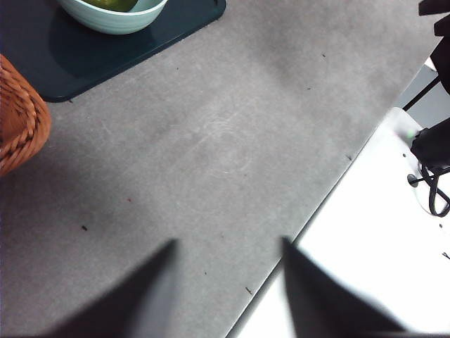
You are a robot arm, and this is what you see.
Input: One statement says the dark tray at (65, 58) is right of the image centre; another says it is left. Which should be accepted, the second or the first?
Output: the second
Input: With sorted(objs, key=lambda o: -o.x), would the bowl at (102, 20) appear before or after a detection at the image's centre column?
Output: after
